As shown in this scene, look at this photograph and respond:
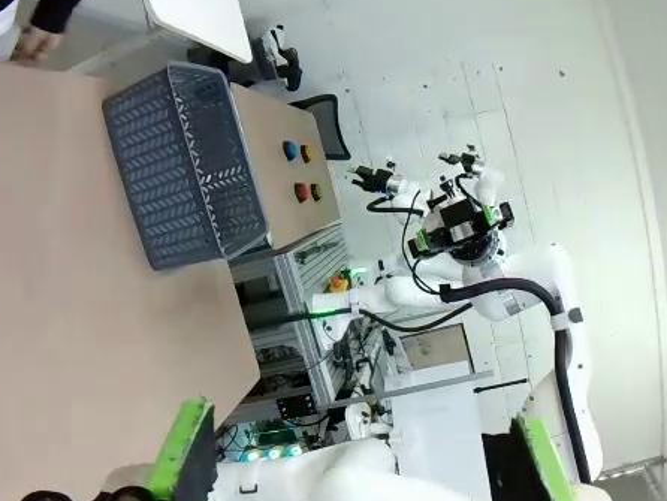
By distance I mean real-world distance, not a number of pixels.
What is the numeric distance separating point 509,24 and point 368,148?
119.6 centimetres

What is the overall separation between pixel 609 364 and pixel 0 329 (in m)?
3.51

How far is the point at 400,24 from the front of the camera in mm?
3193

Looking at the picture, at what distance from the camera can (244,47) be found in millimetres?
1534

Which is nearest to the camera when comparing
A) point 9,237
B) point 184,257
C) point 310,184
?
point 9,237

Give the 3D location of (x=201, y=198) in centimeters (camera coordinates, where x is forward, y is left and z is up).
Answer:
(76.1, 19.0, 7.6)

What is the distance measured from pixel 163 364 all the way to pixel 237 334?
0.872 ft

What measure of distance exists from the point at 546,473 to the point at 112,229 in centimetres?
72.2

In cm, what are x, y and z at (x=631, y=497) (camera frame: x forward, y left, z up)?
(318.2, -214.7, -173.5)

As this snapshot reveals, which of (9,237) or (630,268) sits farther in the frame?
(630,268)

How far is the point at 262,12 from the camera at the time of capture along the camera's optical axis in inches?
133.98

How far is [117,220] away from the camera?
2.433 ft

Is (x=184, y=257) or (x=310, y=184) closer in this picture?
(x=184, y=257)

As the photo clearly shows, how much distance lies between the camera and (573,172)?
10.122 feet

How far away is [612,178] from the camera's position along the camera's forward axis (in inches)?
119.27

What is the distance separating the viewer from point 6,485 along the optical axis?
0.43 meters

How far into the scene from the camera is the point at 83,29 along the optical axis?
6.630ft

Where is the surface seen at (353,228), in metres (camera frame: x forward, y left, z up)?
(3.240, -0.120, 0.135)

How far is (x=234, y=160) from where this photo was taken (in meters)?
0.93

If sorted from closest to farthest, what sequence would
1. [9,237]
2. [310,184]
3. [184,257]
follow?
[9,237], [184,257], [310,184]

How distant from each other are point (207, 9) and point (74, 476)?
1.19 m

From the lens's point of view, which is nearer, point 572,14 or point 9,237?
point 9,237

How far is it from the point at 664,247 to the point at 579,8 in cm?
157.3
